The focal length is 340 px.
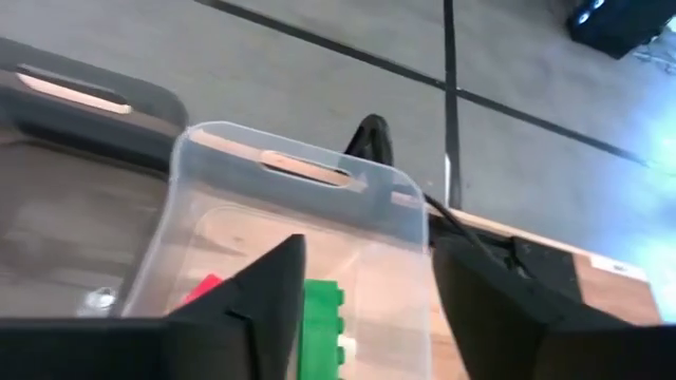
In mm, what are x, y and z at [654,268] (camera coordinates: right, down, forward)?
(1529, 374, 1659)

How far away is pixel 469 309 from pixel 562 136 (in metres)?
2.305

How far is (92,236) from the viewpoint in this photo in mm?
215

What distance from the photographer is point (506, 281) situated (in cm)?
7.5

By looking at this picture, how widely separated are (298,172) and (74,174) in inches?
6.04

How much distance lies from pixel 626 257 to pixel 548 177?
0.506 metres

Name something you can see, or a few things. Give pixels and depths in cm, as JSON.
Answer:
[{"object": "green brick", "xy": [322, 310], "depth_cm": 19.7}]

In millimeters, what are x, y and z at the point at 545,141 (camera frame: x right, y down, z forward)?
(1150, -275, 1907)

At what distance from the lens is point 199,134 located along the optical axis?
184 mm

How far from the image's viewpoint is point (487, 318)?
75 millimetres

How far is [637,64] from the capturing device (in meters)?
2.820

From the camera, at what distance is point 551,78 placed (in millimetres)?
2284

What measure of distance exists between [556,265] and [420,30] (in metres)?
2.096

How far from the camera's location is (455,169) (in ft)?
5.192

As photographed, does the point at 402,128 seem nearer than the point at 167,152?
No

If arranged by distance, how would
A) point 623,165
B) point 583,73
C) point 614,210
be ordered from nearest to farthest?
point 614,210, point 623,165, point 583,73

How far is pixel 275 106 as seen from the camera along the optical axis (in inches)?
56.96

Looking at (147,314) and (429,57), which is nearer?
(147,314)
